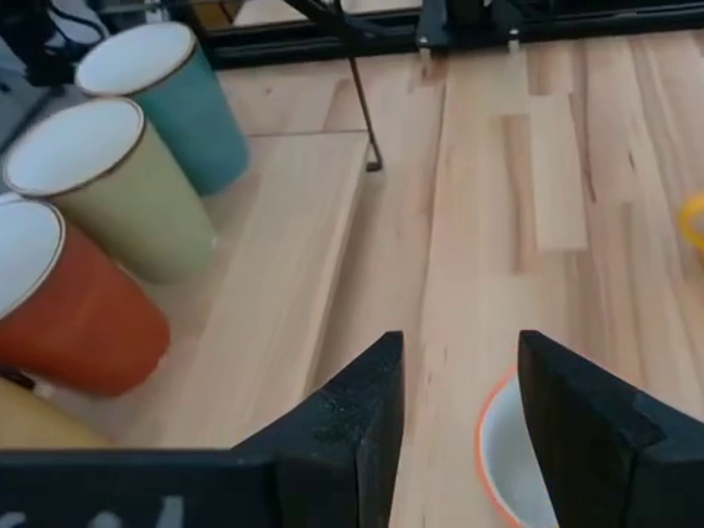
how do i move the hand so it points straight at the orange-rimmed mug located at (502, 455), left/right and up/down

The end effector points straight at the orange-rimmed mug located at (502, 455) after shifting 4.3 centimeters right and 17.4 centimeters down.

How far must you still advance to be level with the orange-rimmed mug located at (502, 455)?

Ignoring sideways offset, the orange-rimmed mug located at (502, 455) is ahead of the fingertips along the gripper's pointing direction by 15.8 centimeters.

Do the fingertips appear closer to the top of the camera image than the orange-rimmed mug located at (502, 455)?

Yes.

